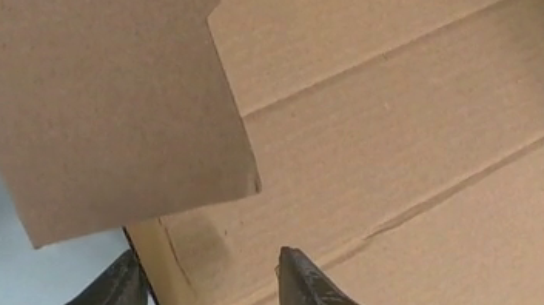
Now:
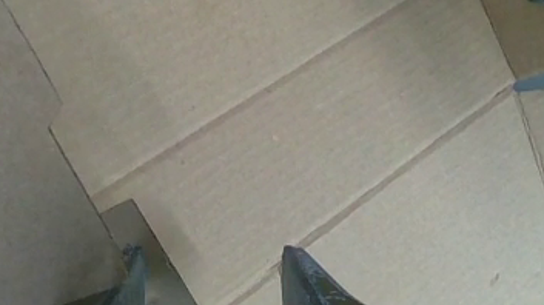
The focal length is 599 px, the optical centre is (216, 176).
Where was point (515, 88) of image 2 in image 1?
out of view
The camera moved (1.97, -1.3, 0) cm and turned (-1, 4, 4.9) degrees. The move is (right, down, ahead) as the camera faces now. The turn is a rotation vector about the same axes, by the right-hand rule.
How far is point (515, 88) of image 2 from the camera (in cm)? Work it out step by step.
In image 1: out of view, so can't triangulate
Depth by eye ≈ 22.3 cm
